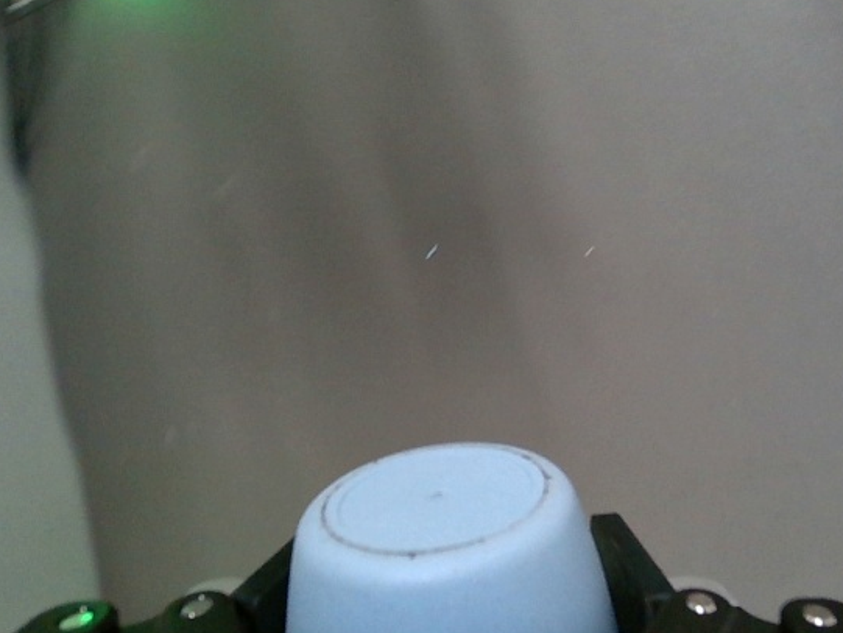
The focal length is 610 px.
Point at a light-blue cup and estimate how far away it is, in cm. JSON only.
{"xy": [449, 582], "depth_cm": 10.2}
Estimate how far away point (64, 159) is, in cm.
76.2
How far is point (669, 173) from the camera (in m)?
0.478
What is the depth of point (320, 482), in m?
0.597
